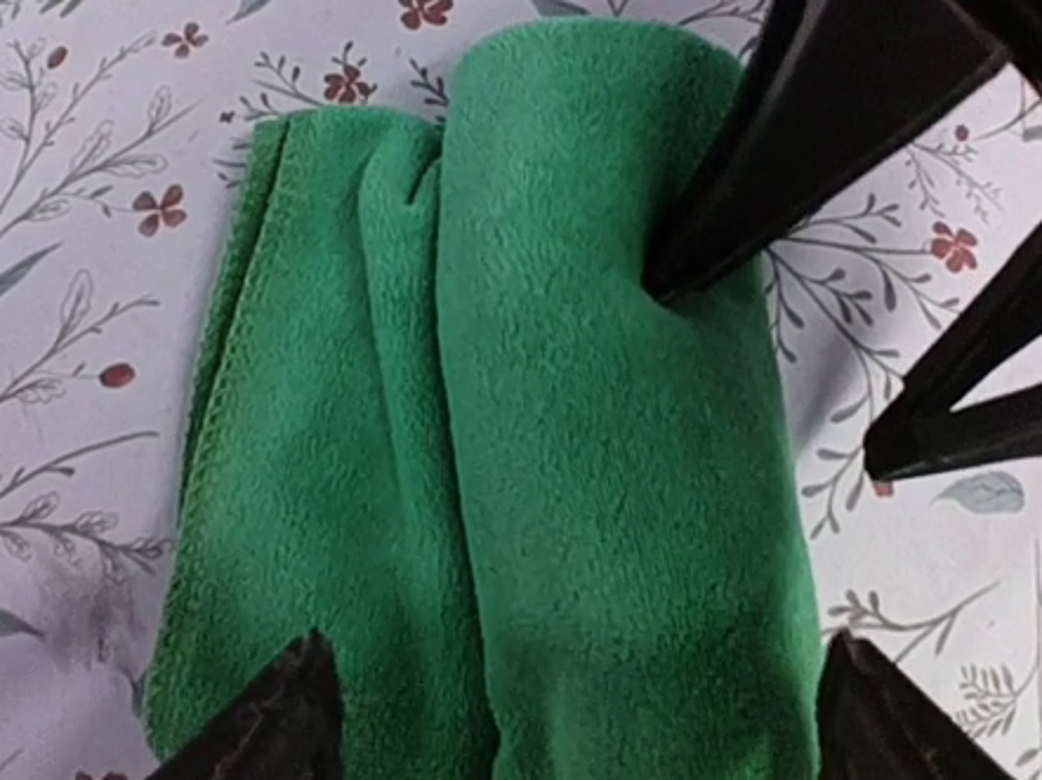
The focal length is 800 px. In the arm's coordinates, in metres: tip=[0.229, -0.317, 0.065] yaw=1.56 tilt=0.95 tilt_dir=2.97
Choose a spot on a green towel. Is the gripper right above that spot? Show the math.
Green towel: pixel (550, 569)
Spot straight below the gripper: (558, 679)
Offset right in the image ≈ -0.001 m
Offset up in the image ≈ 0.017 m
Image right, in the arm's axes = (cos(yaw), sin(yaw)) = (cos(1.56), sin(1.56)) = (0.011, 1.000)
Image up, in the arm's axes = (-sin(yaw), cos(yaw)) = (-1.000, 0.011)
Move = offset right × image right + offset up × image up = -0.001 × (0.011, 1.000) + 0.017 × (-1.000, 0.011) = (-0.017, -0.001) m
New position = tip + move = (0.229, -0.317) + (-0.017, -0.001) = (0.212, -0.318) m
Distance to move = √((-0.017)² + (-0.001)²) = 0.017 m
Lined up (within 0.02 m)? 0.017 < 0.02, so yes
